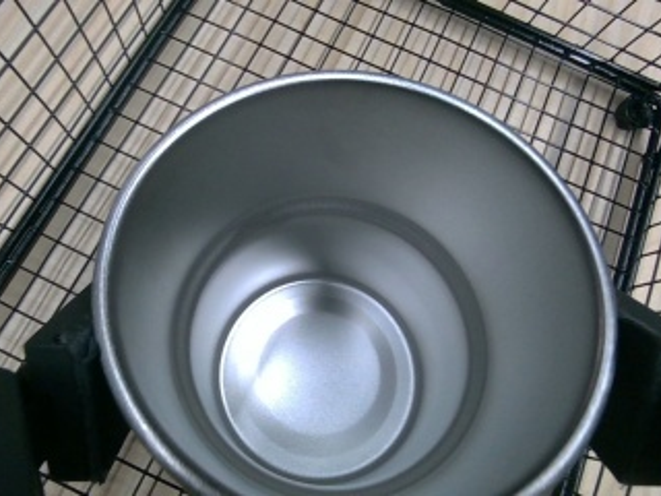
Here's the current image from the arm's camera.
Tell me whether pixel 38,397 is closer to the camera than the steel cup at pixel 348,290. Write 1 for yes and 0 for no. Not visible? Then just say "NOT_FOUND".
Answer: 1
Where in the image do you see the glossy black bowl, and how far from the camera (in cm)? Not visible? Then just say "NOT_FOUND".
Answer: NOT_FOUND
